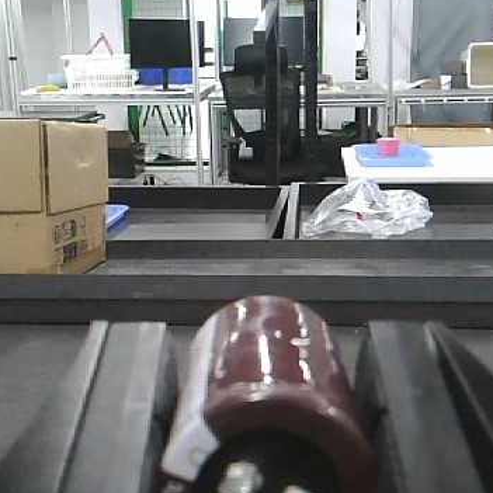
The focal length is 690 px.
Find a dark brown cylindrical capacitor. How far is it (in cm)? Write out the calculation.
Location: (266, 419)
Edges: (174, 419), (360, 419)
Apparent size = 360 - 174 = 186 px
True size ≈ 2.4 cm
Distance from the camera = focal length · true size / apparent size = 690 · 2.4 / 186 = 8.9 cm
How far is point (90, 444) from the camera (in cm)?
8.2
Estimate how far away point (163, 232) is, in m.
1.571
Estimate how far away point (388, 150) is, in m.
2.167
